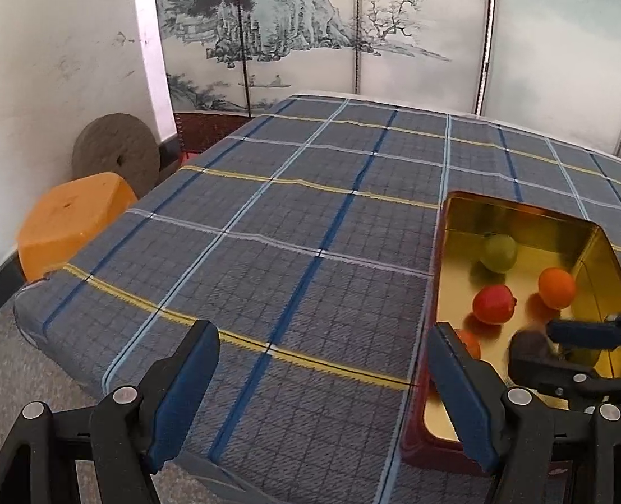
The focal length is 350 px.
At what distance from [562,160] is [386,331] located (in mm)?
486

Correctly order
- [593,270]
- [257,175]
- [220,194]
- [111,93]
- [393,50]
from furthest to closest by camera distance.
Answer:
[111,93]
[393,50]
[257,175]
[220,194]
[593,270]

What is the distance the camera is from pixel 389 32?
0.947m

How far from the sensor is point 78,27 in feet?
3.230

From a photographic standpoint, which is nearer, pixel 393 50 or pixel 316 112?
pixel 316 112

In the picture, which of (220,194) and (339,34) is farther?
(339,34)

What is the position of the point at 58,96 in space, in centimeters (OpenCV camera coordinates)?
(-107.1, -63.2, 105.3)

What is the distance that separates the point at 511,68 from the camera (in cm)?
74.2

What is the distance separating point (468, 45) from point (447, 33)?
73 millimetres

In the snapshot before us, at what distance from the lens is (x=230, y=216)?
0.363 metres

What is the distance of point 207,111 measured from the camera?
59.64 inches

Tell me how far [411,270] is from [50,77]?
1.530 metres

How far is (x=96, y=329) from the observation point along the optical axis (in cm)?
25.0

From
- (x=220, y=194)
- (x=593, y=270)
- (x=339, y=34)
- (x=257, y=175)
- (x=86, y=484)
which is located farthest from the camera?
(x=339, y=34)

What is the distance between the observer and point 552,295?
0.770 ft

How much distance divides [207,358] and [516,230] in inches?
12.29

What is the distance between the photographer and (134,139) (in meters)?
1.408

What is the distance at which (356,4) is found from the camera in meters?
0.963

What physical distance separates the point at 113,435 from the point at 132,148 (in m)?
1.645

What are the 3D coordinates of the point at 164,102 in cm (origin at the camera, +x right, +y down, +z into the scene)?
(-76.5, -76.3, 154.8)

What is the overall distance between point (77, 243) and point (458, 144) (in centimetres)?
76.8

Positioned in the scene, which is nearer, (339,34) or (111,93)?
(339,34)

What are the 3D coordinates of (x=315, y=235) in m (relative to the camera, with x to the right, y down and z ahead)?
(0.005, -0.016, 0.336)
